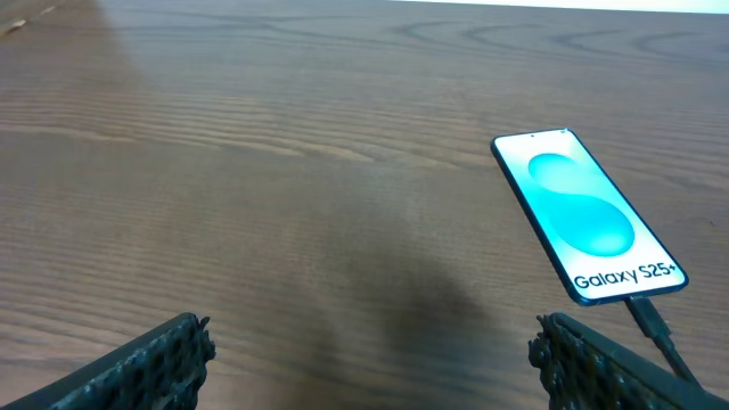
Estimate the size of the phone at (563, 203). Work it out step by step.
True size ≈ 15.7 cm
Edges: (509, 135), (637, 296)
Size in pixels = √((637 - 509)² + (296 - 135)²) = 206 px
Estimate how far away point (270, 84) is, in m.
0.397
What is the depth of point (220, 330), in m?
0.221
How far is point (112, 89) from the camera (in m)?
0.399
